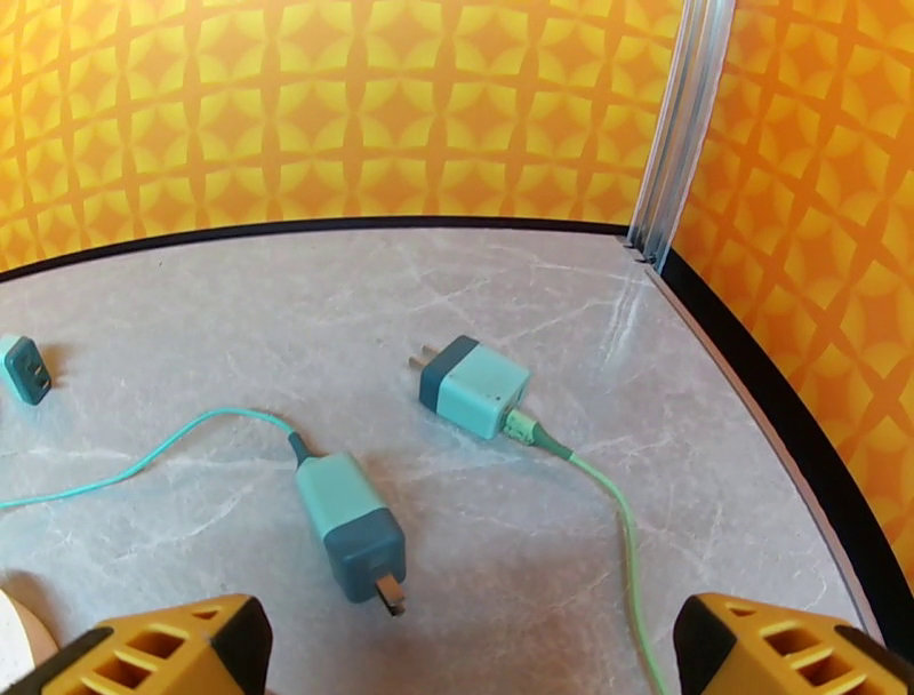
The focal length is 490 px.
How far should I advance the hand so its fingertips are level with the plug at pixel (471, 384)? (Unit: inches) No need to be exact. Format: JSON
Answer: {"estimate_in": 6}
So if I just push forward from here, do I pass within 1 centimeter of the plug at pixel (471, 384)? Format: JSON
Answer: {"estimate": false}
